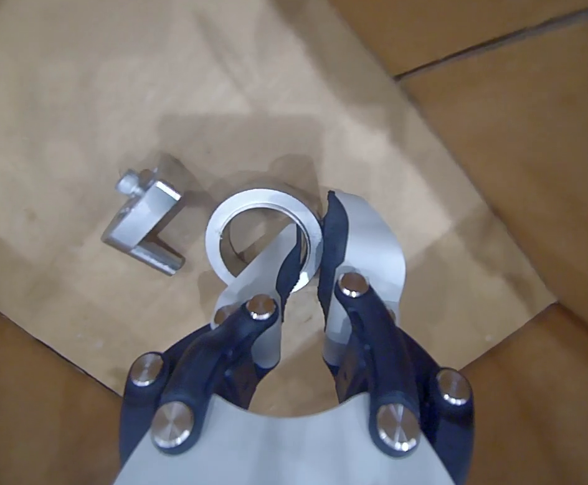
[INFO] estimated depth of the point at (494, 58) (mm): 61
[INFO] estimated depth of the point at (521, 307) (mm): 154
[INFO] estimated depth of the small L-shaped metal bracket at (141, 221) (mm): 109
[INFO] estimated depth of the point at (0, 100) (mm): 111
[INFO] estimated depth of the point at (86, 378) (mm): 168
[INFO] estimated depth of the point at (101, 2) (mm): 99
